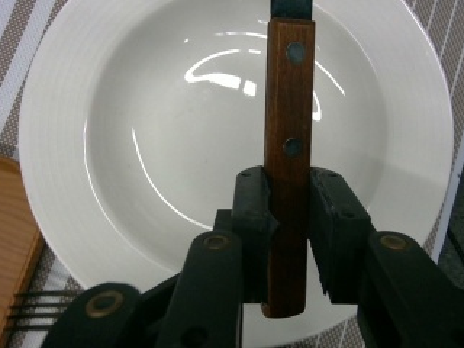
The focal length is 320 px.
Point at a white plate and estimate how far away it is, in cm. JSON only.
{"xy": [142, 109], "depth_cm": 17.5}
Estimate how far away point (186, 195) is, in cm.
17.6
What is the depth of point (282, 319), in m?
0.146
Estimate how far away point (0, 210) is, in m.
0.178
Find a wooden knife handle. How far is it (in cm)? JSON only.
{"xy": [290, 32], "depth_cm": 8.8}
